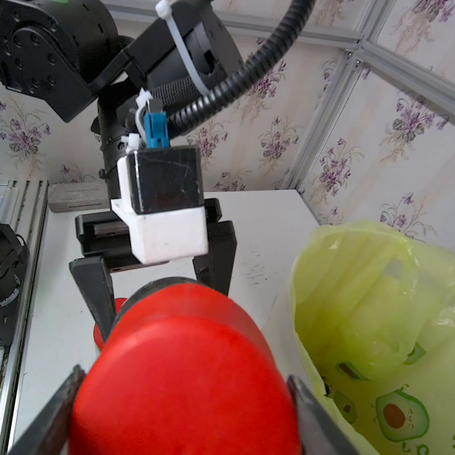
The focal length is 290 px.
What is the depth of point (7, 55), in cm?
20.5
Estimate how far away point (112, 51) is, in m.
0.231
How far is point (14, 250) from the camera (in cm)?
46.8
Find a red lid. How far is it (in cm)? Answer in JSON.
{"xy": [184, 412], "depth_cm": 7.5}
